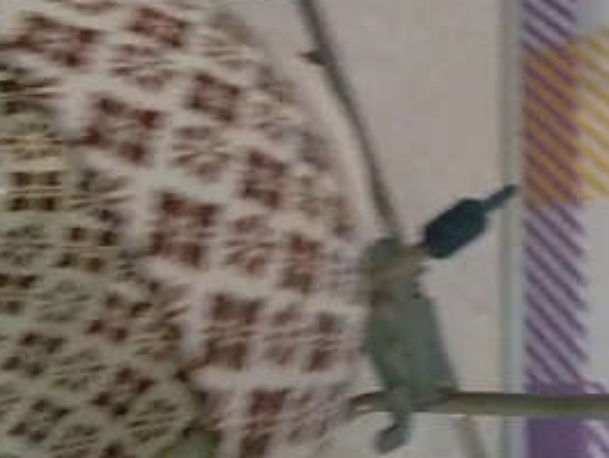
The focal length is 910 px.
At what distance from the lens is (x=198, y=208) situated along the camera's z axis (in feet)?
0.33

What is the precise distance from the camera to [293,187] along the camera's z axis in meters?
0.11

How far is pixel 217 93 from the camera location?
108 millimetres

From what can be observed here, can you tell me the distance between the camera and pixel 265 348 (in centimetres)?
10.7

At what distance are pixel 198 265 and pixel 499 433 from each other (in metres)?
0.32

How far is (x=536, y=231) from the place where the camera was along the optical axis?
0.45 meters

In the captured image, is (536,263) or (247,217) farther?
(536,263)

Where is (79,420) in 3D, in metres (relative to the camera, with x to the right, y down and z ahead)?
(-0.047, 0.040, 0.199)

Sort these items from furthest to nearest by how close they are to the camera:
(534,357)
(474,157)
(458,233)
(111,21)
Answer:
(534,357) > (474,157) > (458,233) > (111,21)

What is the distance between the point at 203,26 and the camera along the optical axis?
0.377 ft

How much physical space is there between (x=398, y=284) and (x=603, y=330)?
0.25 metres

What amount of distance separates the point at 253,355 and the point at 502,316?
0.27m

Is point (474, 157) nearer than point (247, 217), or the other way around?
point (247, 217)

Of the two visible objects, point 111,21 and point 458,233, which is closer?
point 111,21

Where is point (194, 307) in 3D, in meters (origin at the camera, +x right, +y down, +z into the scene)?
(-0.011, 0.008, 0.097)

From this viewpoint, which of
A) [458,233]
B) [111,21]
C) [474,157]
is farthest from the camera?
[474,157]

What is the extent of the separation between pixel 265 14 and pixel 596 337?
0.23 meters

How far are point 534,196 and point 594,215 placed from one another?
33 mm

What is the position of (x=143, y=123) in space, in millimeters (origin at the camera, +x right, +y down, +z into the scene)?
(-17, -11, 99)

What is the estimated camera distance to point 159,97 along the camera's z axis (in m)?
0.10

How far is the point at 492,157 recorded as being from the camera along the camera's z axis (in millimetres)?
372

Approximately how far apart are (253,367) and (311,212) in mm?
22

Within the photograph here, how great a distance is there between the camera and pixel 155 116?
100 millimetres
